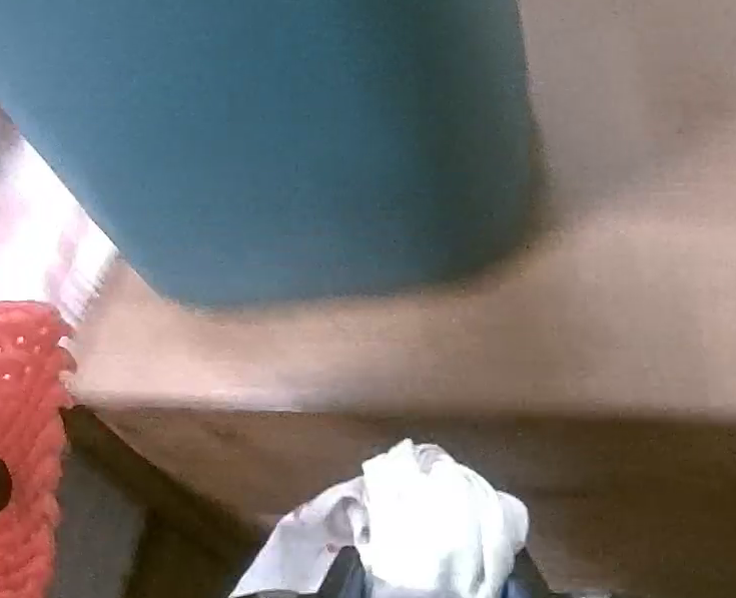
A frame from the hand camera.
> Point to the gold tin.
There isn't a gold tin in this view.
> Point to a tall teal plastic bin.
[210, 9]
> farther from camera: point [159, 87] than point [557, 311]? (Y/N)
N.
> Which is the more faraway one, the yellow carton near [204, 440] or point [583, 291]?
This image doesn't seem to have a yellow carton in it.
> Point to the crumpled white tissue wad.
[432, 540]
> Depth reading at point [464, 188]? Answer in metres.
About 0.291 metres.
